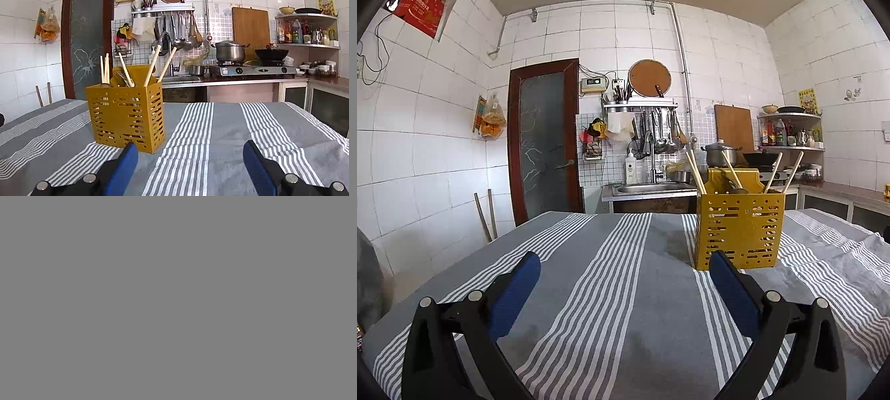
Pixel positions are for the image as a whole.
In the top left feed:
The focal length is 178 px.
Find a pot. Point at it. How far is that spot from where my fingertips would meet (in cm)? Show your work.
Where the fingertips would meet: pixel (191, 144), depth ≈ 12.9 cm
Pot: pixel (231, 51), depth ≈ 133.2 cm
Forward = object depth - fingertip depth = 133.2 - 12.9 = 120.3 cm
Right of the fingertips ≈ 32.5 cm
Down from the fingertips ≈ -37.6 cm
Distance = √(forward² + right² + down²) = √(120.3² + 32.5² + (-37.6)²) = 130.2 cm
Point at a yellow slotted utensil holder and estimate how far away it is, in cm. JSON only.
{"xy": [128, 118], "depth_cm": 32.2}
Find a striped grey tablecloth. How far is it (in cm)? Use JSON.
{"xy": [218, 136], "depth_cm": 37.6}
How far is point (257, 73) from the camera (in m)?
1.268
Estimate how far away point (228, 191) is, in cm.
21.0
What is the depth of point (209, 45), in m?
1.648
